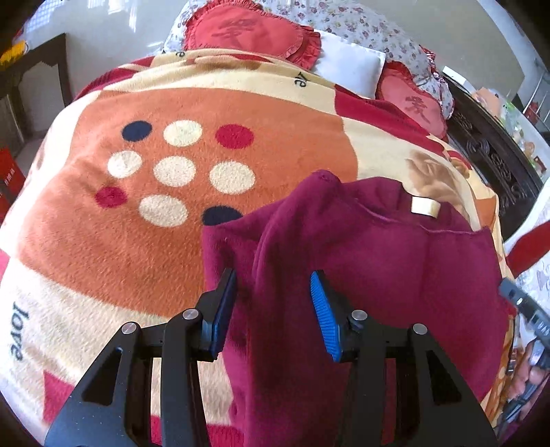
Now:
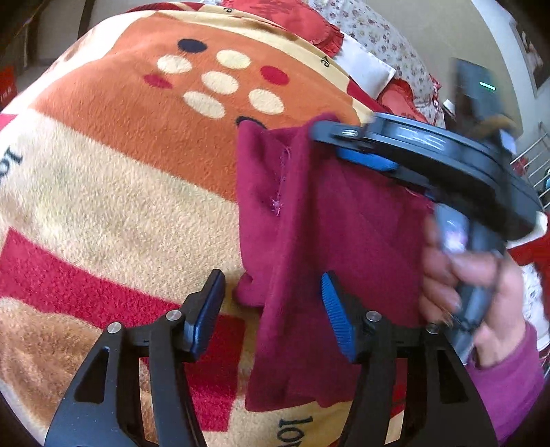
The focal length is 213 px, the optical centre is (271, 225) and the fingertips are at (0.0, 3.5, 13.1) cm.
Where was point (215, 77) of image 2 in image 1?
[168, 166]
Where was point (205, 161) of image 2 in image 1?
[176, 289]
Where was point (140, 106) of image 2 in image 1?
[99, 241]
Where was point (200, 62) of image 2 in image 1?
[149, 151]
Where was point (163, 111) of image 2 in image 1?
[121, 241]
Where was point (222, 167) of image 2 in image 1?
[195, 290]
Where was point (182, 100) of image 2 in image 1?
[138, 216]
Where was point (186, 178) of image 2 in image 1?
[162, 314]
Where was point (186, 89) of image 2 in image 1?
[141, 196]
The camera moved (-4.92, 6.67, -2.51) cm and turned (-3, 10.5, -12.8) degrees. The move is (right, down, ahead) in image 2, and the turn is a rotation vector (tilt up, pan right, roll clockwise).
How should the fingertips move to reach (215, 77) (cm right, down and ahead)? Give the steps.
Same point in image 1: (168, 166)
Lens distortion: large, but it mostly cancels out here
Without the rotation = (168, 166) rotated by (3, -10.5, 12.8) degrees = (132, 117)
Shift in x = 132 - 215 = -83 px
Pixels from centre = 132 - 271 = -139 px
Depth = (focal length · move right - pixels from centre · move ahead) / shift = (213 · (-4.92) - (-139) · (-2.51)) / (-83) = (-1047.96 - 348.89) / (-83) = -1396.85 / (-83) = 16.8 cm
Right of the camera ≈ -5.6 cm
Down from the camera ≈ -14.5 cm
From the fingertips = (right, down, depth) - fingertips = (-5.6, -14.5, 16.8) - (0.0, 3.5, 13.1) = (-5.6, -18.0, 3.7) cm
Between the fingers? no
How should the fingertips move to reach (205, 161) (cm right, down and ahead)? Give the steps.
Same point in image 1: (176, 289)
Lens distortion: too large to triangulate
Estimated depth ≈ 14.5 cm
Right of the camera ≈ -4.8 cm
Down from the camera ≈ -4.6 cm
From the fingertips = (right, down, depth) - fingertips = (-4.8, -4.6, 14.5) - (0.0, 3.5, 13.1) = (-4.8, -8.1, 1.4) cm
Between the fingers? no
